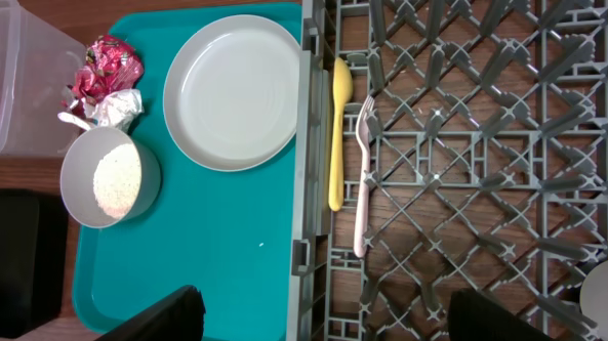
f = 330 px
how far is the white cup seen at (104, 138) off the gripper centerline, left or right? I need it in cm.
left by 27.8 centimetres
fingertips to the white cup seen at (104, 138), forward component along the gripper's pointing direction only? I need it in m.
~0.323 metres
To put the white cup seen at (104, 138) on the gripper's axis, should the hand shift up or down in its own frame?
down
